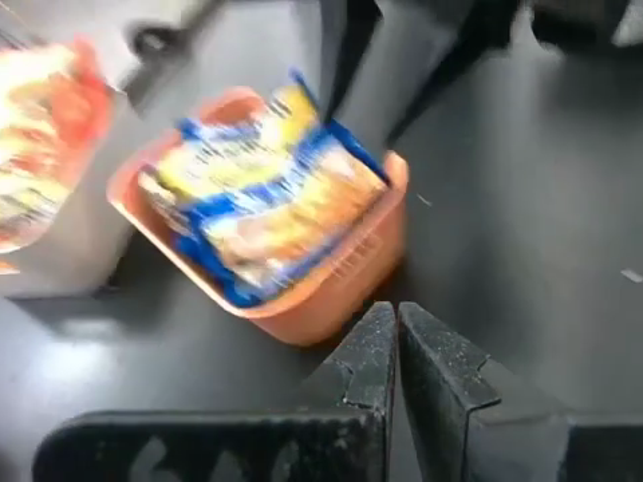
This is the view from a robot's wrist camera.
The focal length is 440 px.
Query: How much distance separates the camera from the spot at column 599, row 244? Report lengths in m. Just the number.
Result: 0.287
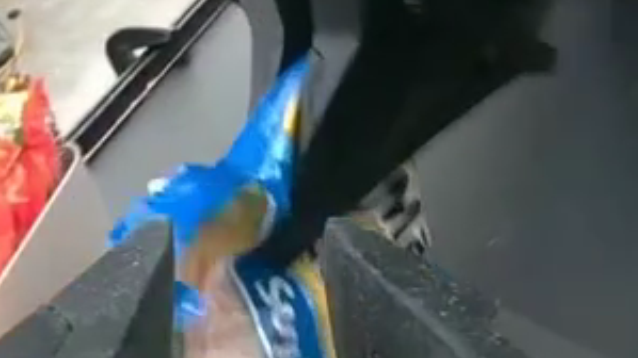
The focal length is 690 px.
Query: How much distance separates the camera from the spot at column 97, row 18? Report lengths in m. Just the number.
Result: 3.025
